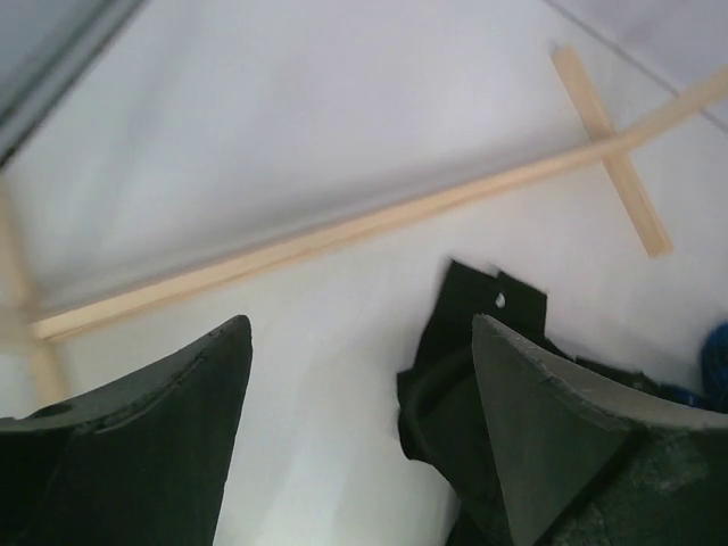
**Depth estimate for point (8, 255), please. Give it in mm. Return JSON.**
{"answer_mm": 291}

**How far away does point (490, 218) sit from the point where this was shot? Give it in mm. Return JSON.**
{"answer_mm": 449}

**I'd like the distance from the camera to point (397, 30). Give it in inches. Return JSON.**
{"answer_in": 18.5}

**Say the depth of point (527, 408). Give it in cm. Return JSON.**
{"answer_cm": 9.9}

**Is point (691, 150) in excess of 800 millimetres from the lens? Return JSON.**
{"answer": false}

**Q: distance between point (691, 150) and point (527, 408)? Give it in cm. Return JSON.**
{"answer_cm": 66.0}

